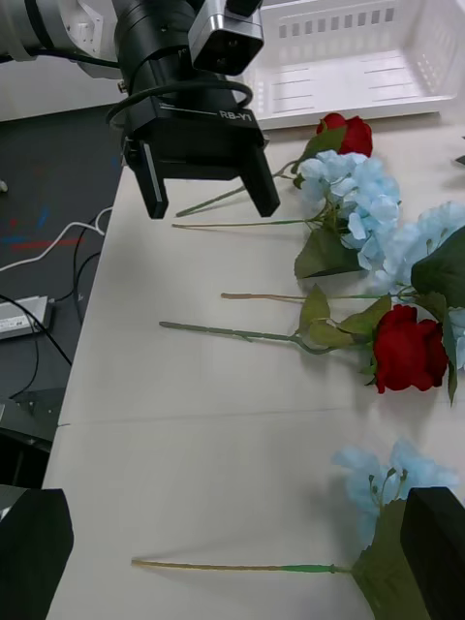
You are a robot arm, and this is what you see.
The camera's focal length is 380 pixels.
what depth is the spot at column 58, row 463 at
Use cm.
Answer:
39.4 cm
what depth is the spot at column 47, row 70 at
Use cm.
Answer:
222.8 cm
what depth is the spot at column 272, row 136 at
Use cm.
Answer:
66.9 cm
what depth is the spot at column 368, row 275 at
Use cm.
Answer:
46.7 cm
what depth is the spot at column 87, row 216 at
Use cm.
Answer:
183.5 cm
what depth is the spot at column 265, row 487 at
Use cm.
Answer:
35.0 cm
